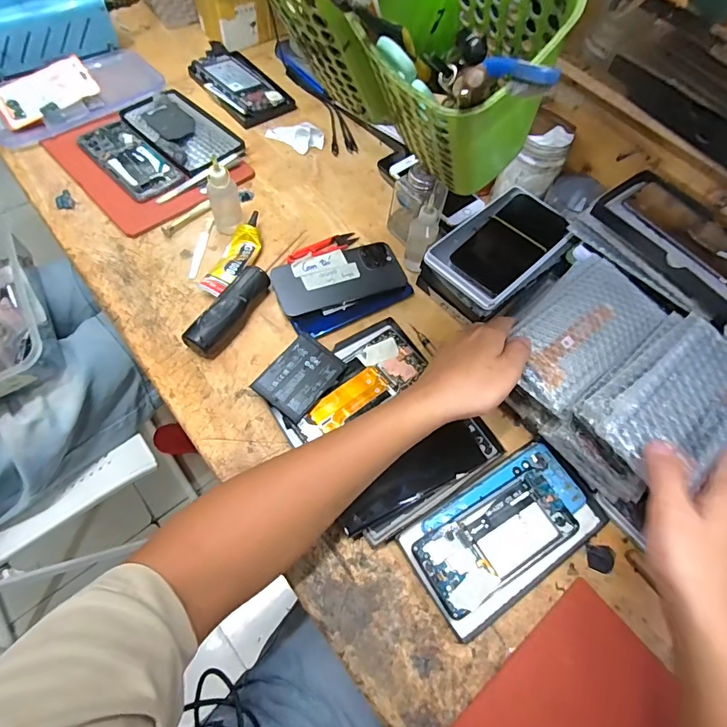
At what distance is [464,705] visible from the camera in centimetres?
36.7

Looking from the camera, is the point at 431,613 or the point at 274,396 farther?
the point at 274,396

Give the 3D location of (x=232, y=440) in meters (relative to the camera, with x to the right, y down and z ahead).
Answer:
(-0.133, 0.078, 0.457)

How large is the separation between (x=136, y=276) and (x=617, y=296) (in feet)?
1.778

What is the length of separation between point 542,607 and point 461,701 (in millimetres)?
106

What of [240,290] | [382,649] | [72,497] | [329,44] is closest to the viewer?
[329,44]

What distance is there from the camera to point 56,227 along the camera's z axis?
22.09 inches

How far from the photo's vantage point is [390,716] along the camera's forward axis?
35.8cm

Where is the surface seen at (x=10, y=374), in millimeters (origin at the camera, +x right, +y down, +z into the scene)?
(-426, 13, 544)

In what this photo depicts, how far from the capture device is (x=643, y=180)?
1.643 feet

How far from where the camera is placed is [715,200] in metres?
0.481

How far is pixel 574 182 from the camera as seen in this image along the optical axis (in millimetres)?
580

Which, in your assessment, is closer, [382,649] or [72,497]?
[382,649]

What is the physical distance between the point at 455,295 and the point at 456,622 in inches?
13.07

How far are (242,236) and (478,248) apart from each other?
0.418m

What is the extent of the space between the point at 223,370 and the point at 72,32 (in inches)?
24.15

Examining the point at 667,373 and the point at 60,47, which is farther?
the point at 60,47

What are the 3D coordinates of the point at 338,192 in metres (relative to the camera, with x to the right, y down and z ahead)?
(-0.036, -0.246, 0.645)

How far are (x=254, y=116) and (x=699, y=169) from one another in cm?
58.5

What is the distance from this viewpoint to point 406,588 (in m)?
0.405

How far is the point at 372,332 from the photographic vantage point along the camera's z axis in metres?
0.526

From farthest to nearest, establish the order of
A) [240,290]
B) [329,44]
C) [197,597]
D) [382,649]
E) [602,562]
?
[240,290], [602,562], [382,649], [197,597], [329,44]

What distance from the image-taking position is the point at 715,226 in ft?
1.615
